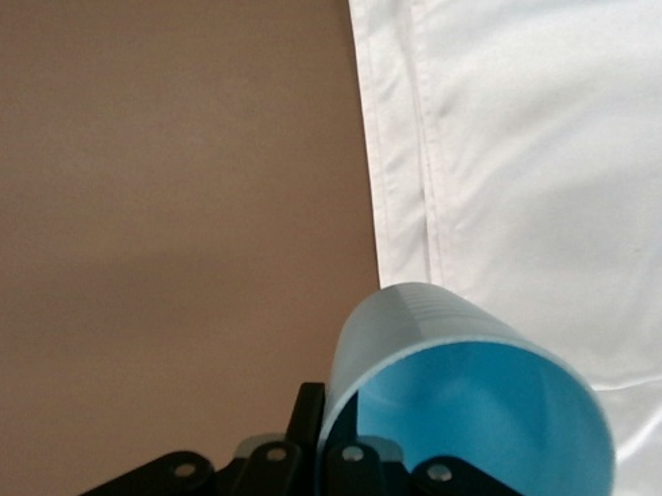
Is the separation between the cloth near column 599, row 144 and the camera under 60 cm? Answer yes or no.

yes

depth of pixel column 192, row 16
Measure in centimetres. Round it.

Depth: 39 cm.

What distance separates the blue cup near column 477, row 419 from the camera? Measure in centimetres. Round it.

Estimated at 19 cm.

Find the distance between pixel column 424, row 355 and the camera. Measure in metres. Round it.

Pixel column 424, row 355 sits about 0.21 m away.

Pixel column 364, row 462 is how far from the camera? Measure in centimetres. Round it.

About 12 cm.

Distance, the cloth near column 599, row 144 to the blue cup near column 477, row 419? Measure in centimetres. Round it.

About 30 cm.

